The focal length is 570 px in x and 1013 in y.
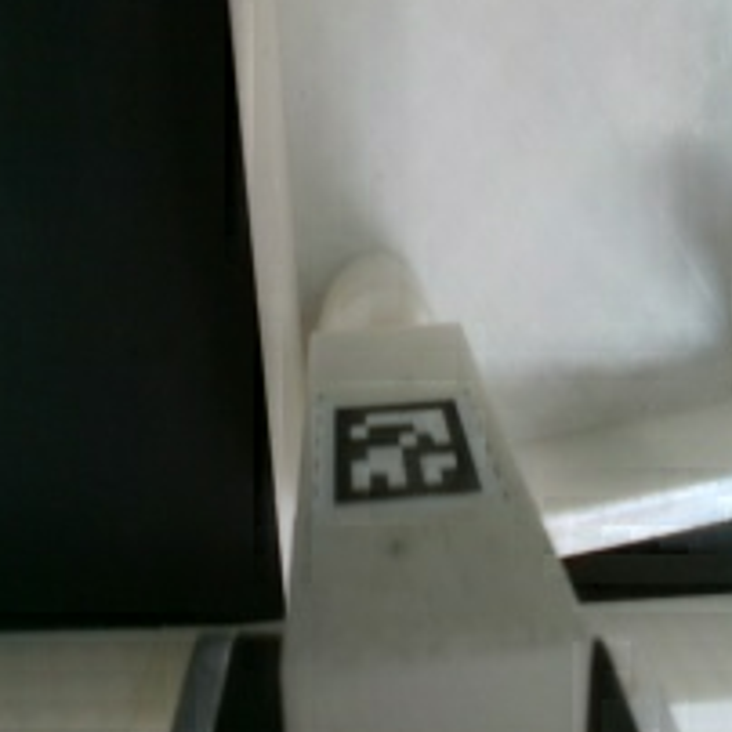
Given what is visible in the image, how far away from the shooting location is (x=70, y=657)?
0.15 metres

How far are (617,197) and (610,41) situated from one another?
22 mm

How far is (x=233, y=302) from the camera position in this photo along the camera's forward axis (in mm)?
152

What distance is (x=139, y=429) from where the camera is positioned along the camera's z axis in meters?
0.16

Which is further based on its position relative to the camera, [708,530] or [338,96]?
[708,530]

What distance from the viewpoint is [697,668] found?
6.04 inches

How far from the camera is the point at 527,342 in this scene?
0.511 ft

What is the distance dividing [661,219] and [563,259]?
2.6 centimetres

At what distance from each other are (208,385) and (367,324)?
1.75 inches

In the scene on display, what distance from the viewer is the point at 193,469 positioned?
15.9cm

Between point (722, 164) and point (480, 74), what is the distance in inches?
2.63

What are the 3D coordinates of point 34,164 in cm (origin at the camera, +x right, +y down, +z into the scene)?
(-8.2, -2.8, 14.4)

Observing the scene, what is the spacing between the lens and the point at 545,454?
16.0cm

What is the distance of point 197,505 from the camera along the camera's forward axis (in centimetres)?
16.1

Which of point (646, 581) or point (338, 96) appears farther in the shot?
point (646, 581)

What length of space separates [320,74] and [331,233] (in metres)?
0.02

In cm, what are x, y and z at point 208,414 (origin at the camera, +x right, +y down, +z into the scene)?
(-4.3, 0.8, 15.6)

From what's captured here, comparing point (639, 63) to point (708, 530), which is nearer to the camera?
point (639, 63)

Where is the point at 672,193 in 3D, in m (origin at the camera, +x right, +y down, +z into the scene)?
(0.081, -0.026, 0.151)

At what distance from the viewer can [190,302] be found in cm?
15.1
